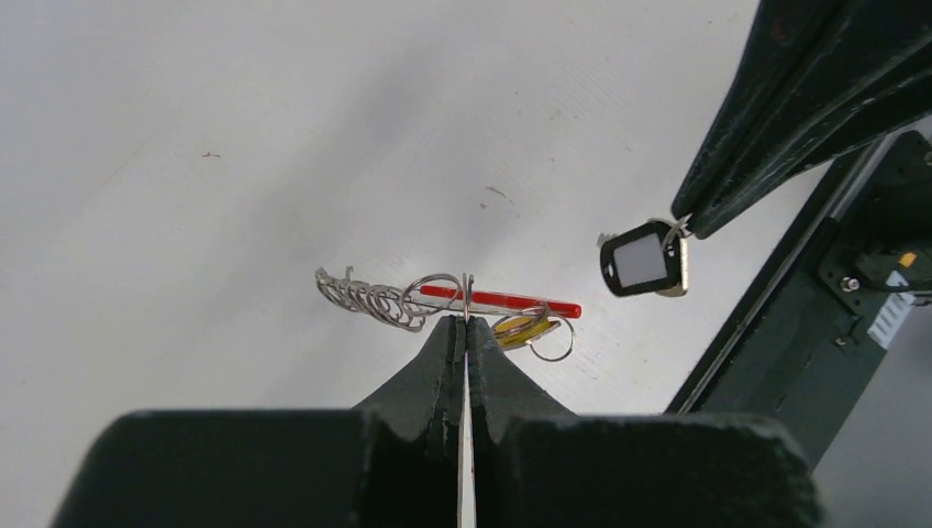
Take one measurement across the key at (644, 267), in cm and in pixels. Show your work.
Physical size ≈ 2.2 cm
Opposite edges: (644, 224), (644, 293)
Size in pixels = 293 − 224 = 69 px
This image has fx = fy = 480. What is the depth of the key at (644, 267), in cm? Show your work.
Depth = focal length × physical size / size in pixels = 480 × 2.2 / 69 = 15.3 cm
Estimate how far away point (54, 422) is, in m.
0.313
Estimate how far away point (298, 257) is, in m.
0.354
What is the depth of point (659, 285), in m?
0.149
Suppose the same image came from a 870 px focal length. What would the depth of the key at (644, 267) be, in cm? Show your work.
Depth = focal length × physical size / size in pixels = 870 × 2.2 / 69 = 27.7 cm
